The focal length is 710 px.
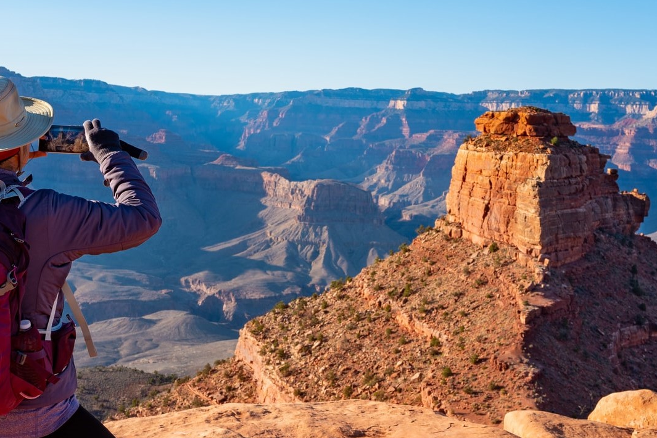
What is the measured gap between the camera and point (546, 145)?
24547mm

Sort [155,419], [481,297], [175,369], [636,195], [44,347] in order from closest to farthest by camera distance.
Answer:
[44,347] < [155,419] < [481,297] < [636,195] < [175,369]

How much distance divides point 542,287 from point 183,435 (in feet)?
58.9

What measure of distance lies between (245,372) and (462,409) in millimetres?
9736

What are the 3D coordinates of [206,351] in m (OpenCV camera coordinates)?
(-11.57, 12.53, 66.39)

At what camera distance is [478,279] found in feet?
78.1

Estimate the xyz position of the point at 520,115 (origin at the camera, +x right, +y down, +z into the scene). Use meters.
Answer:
(6.83, -3.69, 25.71)

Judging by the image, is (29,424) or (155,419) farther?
(155,419)

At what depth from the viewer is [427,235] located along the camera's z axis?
27590 mm

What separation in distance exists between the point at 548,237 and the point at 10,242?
73.8 feet

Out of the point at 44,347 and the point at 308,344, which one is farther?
the point at 308,344

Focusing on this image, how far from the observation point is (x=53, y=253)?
2.84 meters

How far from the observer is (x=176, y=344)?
7149cm

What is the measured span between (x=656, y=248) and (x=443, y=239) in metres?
9.01

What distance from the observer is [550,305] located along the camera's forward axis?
71.2 feet

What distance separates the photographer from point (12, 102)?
10.1 ft

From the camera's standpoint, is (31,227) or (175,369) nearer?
(31,227)

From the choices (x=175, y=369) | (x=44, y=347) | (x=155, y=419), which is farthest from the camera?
(x=175, y=369)

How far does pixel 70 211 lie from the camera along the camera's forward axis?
9.43 feet

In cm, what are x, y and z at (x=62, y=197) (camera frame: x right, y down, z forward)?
(-110, -9, 290)

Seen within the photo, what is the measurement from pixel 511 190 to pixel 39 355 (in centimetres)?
2292

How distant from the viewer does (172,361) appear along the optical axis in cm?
6289

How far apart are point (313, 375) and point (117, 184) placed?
19906mm
